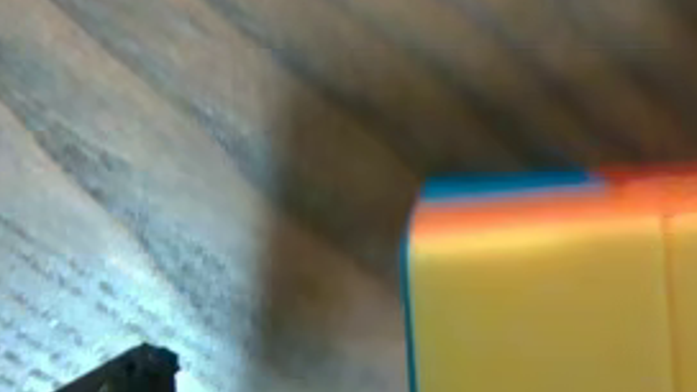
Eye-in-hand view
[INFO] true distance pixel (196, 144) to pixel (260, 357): 3.3 cm
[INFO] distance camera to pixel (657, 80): 12.1 cm
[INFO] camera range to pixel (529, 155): 12.4 cm
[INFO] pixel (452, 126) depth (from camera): 12.5 cm
